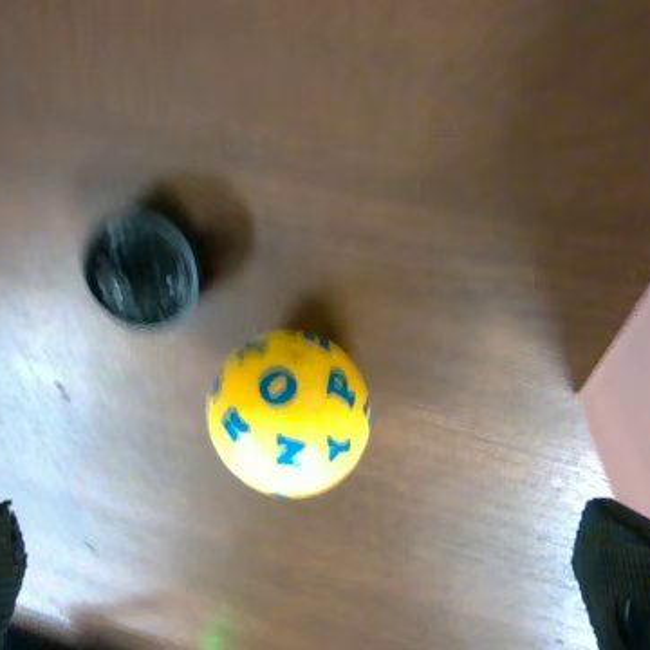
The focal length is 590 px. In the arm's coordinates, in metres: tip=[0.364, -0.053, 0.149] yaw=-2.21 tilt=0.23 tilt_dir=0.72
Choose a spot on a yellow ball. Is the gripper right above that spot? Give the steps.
Yellow ball: pixel (287, 405)
Spot straight below the gripper: (391, 259)
Error right in the picture: about -0.029 m
Error up in the picture: about -0.040 m
Picture right, in the arm's axes = (cos(yaw), sin(yaw)) = (cos(-2.21), sin(-2.21)) = (-0.597, -0.803)
Picture up, in the arm's axes = (-sin(yaw), cos(yaw)) = (0.803, -0.597)
Move = error right * picture right + error up * picture up = -0.029 * (-0.597, -0.803) + (-0.040) * (0.803, -0.597) = (-0.015, 0.047) m
New position = tip + move = (0.364, -0.053) + (-0.015, 0.047) = (0.349, -0.006) m
Distance to move = sqrt((-0.015)^2 + 0.047^2) = 0.049 m
Lined up (within 0.02 m)? 0.049 >= 0.02, so no
